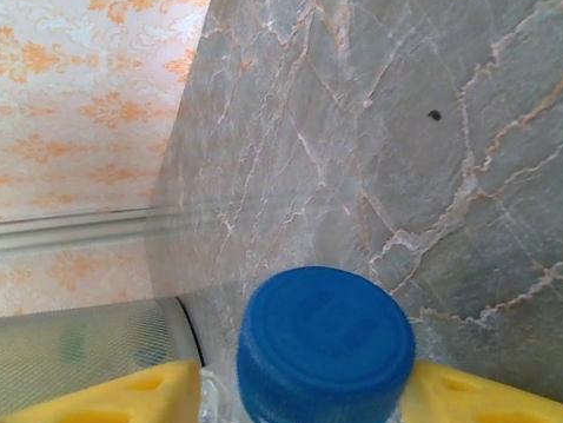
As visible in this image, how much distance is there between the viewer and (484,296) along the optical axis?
87 mm

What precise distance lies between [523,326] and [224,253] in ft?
0.62

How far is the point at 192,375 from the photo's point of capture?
87 mm

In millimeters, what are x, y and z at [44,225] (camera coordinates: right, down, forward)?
(-302, 18, 596)

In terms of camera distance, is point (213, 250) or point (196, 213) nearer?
point (213, 250)

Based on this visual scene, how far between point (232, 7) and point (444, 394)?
0.582 ft

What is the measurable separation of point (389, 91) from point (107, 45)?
0.842 ft

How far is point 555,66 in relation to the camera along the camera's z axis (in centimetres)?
6.8

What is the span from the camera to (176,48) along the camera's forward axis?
32.1cm

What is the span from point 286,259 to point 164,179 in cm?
25.2

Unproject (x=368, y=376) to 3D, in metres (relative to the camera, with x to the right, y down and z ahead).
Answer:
(0.015, 0.028, 0.077)

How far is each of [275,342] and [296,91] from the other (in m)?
0.09

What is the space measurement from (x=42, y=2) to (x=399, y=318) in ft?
0.90

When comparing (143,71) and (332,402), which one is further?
(143,71)

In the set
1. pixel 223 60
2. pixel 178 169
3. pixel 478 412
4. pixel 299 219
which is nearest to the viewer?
pixel 478 412

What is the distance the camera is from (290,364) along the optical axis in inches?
3.06

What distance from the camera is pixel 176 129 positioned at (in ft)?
1.09

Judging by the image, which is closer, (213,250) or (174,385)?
(174,385)

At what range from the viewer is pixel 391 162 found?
0.11 meters

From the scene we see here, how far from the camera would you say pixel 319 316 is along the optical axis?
8.6 centimetres

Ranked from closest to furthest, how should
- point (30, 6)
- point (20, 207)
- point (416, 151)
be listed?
point (416, 151)
point (30, 6)
point (20, 207)

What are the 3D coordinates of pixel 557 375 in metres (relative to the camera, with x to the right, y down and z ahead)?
(0.046, 0.027, 0.074)

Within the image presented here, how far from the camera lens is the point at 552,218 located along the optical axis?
7.1 cm
